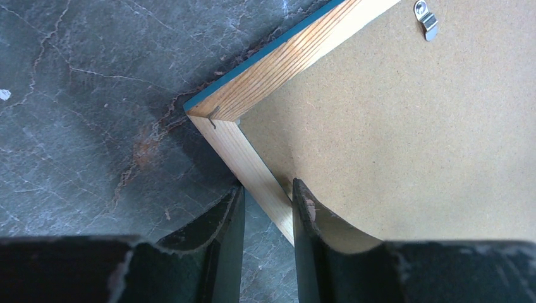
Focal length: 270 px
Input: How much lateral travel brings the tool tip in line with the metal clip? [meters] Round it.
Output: 0.08 m right.
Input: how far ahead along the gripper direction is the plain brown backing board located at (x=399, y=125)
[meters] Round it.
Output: 0.04 m.
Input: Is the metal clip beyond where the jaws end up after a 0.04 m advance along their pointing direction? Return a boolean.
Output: True
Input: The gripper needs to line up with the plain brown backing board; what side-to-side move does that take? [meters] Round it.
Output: 0.08 m right.
